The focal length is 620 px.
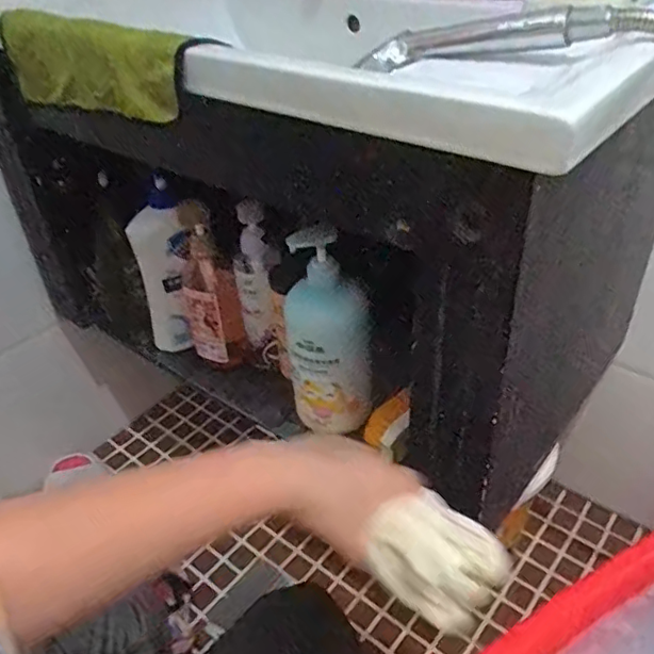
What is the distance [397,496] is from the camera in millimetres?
485

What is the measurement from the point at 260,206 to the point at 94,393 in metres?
0.679

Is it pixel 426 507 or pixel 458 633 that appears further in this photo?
pixel 458 633

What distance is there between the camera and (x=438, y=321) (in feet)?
2.348

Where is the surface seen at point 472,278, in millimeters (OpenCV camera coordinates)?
(164, -55, 702)

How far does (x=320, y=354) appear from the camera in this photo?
2.251 feet

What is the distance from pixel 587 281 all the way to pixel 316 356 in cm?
36.4

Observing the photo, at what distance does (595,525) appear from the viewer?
1.068 meters

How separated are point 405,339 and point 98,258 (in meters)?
0.519

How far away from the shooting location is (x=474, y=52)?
0.486 m

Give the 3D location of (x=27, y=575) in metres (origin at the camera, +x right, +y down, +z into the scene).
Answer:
(-0.167, 0.139, 0.348)

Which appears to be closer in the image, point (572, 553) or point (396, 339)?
point (396, 339)

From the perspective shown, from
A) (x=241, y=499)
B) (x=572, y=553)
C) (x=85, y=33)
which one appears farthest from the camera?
(x=572, y=553)

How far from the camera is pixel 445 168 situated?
1.994 feet

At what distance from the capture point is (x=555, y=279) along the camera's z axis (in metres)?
0.778

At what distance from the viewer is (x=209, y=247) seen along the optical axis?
81.4cm

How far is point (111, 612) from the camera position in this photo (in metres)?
0.741

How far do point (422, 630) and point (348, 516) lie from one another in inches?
22.33

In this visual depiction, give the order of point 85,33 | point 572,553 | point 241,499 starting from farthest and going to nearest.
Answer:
point 572,553 → point 85,33 → point 241,499

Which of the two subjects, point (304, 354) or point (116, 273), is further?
point (116, 273)

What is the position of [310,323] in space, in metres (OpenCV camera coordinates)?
(-0.019, -0.004, 0.713)

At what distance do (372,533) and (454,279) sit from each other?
0.326 m

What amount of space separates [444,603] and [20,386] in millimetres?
950
